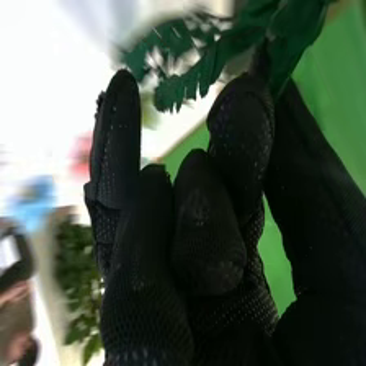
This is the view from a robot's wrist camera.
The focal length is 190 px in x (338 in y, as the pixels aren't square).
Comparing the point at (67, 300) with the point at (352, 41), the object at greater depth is the point at (67, 300).
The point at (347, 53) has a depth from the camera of 1105 mm.
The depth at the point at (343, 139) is 1124 mm.
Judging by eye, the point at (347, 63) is 1107 mm from the camera.
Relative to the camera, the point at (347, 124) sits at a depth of 1118 mm.
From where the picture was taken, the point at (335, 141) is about 1134 mm away.
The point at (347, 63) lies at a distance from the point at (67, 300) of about 3081 mm.
